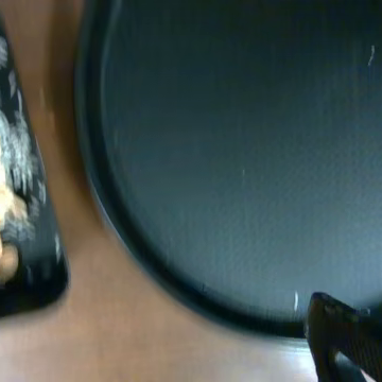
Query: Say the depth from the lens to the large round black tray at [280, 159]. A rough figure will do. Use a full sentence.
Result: The estimated depth of the large round black tray at [280, 159] from the camera is 0.25 metres.
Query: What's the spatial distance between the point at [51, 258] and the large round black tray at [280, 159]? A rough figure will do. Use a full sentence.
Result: Measured point to point, the point at [51, 258] and the large round black tray at [280, 159] are 0.17 metres apart.
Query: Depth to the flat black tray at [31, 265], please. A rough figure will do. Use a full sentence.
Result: From the viewpoint of this photo, the flat black tray at [31, 265] is 0.23 metres away.
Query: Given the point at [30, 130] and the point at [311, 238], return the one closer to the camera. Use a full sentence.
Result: Of the point at [30, 130] and the point at [311, 238], nearest the camera position is the point at [30, 130].
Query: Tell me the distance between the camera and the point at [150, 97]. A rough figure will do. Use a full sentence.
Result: From the lens, the point at [150, 97] is about 0.22 metres away.
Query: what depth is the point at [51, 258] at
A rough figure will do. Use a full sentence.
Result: Seen from the camera, the point at [51, 258] lies at a depth of 0.23 metres.
